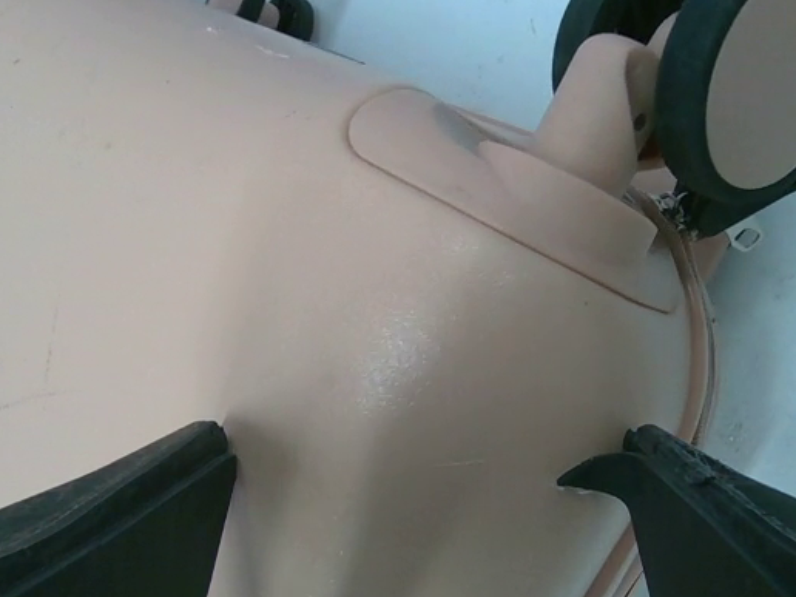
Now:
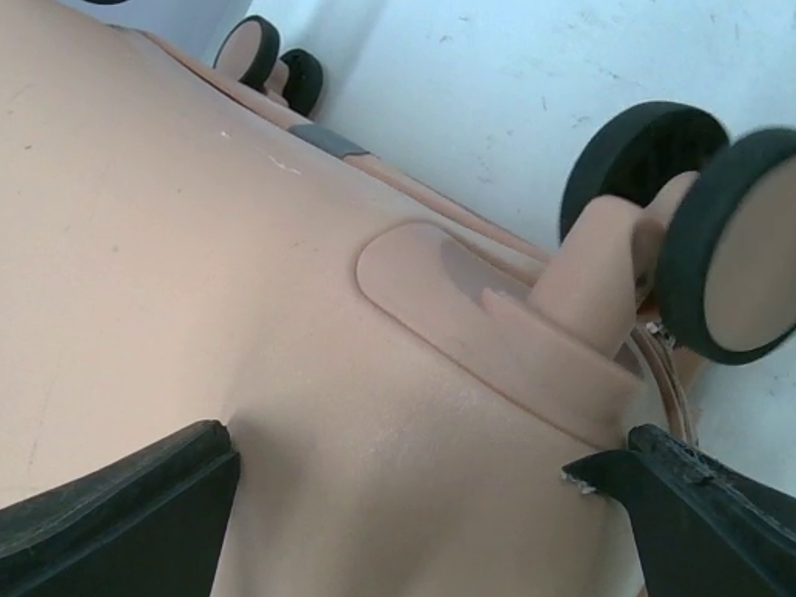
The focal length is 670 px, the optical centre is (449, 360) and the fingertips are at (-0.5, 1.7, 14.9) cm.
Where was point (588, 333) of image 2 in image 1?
[590, 171]
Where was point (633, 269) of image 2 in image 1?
[629, 104]
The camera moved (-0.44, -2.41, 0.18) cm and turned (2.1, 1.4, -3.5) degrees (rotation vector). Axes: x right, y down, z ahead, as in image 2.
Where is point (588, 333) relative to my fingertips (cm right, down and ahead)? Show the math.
Match in image 1: (590, 171)
Lens distortion: small
Corrected for the turn = (590, 171) rotated by (-2.1, -1.4, 3.5) degrees = (582, 206)
Disparity in y = 206 − 333 = -127 px
Pixels from centre = 206 − 360 = -154 px
Depth = (focal length × move down − pixels from centre × move ahead) ÷ disparity = (670 × (-2.41) − (-154) × 0.18) ÷ (-127) = (-1614.7 − (-27.72)) ÷ (-127) = -1586.98 ÷ (-127) = 12.5 cm
Right of the camera = (x − centre x) × depth ÷ focal length = (588 − 449) × 12.5 ÷ 670 = 2.6 cm
Down from the camera = (y − centre y) × depth ÷ focal length = (333 − 360) × 12.5 ÷ 670 = -0.5 cm
From the fingertips = (right, down, depth) − fingertips = (2.6, -0.5, 12.5) − (-0.5, 1.7, 14.9) = (3.1, -2.2, -2.4) cm
Would the fingertips close on that exact spot? no
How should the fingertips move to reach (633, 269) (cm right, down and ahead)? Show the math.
Match in image 1: (629, 104)
Lens distortion: small
Corrected for the turn = (629, 104) rotated by (-2.1, -1.4, 3.5) degrees = (624, 144)
Disparity in y = 144 − 269 = -125 px
Pixels from centre = 144 − 360 = -216 px
Depth = (focal length × move down − pixels from centre × move ahead) ÷ disparity = (670 × (-2.41) − (-216) × 0.18) ÷ (-125) = (-1614.7 − (-38.88)) ÷ (-125) = -1575.82 ÷ (-125) = 12.6 cm
Right of the camera = (x − centre x) × depth ÷ focal length = (633 − 449) × 12.6 ÷ 670 = 3.5 cm
Down from the camera = (y − centre y) × depth ÷ focal length = (269 − 360) × 12.6 ÷ 670 = -1.7 cm
From the fingertips = (right, down, depth) − fingertips = (3.5, -1.7, 12.6) − (-0.5, 1.7, 14.9) = (4.0, -3.4, -2.3) cm
Would the fingertips close on that exact spot? no
